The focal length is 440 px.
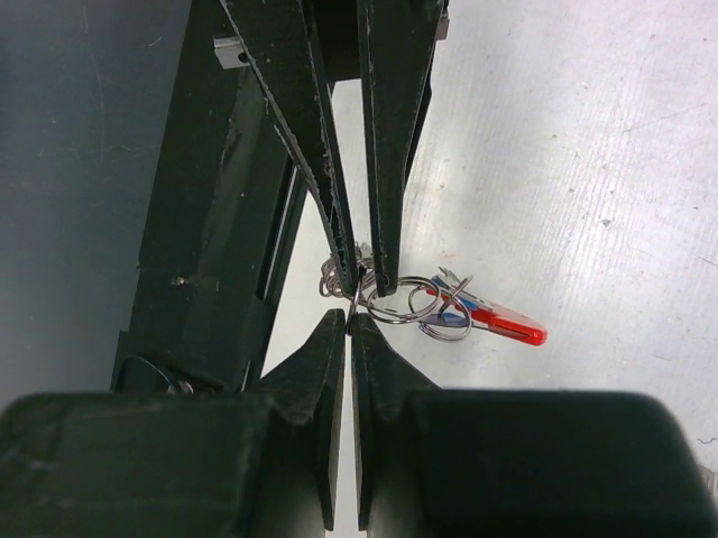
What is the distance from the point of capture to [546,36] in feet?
1.00

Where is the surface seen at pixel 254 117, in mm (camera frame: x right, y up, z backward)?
(-89, 131, -383)

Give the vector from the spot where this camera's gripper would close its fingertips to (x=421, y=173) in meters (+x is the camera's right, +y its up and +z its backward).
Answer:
(0.052, 0.091, -0.188)

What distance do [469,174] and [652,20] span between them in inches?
5.88

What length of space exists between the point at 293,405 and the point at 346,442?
0.32m

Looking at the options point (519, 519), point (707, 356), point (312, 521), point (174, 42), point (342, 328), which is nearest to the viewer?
point (519, 519)

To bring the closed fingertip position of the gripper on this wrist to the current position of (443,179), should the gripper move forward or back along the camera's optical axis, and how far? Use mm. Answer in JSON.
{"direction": "forward", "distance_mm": 183}

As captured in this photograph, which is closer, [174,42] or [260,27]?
[260,27]

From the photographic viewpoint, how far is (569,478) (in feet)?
0.10

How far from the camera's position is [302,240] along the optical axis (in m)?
0.37

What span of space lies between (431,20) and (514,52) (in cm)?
25.5

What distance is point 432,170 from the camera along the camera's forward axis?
0.34 metres

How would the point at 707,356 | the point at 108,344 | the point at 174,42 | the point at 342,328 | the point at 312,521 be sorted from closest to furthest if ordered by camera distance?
1. the point at 312,521
2. the point at 342,328
3. the point at 707,356
4. the point at 174,42
5. the point at 108,344

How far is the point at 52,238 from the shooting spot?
1.531 ft

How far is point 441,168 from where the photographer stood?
333 millimetres

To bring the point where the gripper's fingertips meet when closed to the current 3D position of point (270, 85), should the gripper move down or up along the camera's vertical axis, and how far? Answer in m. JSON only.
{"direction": "up", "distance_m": 0.062}

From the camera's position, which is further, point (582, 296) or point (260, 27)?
point (582, 296)

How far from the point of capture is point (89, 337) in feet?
1.49

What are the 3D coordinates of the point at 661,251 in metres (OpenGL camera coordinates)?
(0.200, 0.010, -0.288)

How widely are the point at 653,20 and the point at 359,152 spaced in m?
0.21

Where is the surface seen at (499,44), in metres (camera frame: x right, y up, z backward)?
(0.104, 0.162, -0.317)

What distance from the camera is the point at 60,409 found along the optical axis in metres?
0.03

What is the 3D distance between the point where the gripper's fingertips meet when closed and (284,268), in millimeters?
242

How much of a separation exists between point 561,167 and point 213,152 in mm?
288

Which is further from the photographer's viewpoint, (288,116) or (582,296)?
(582,296)

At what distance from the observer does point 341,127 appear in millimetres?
359

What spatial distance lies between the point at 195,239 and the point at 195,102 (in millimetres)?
125
